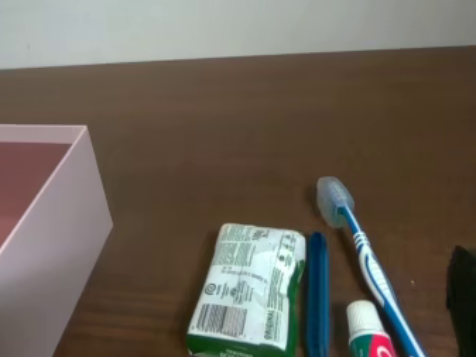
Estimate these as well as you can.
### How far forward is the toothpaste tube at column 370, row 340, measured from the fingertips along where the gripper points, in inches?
3.5in ahead.

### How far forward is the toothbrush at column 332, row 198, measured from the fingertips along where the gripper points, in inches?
8.0in ahead.

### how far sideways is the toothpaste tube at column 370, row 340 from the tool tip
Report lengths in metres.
Best guess: 0.089m right.

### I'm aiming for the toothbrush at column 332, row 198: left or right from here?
Confirmed: right.

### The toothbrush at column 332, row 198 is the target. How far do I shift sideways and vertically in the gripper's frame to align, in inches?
It's 3.9in right and 4.8in down in the gripper's frame.

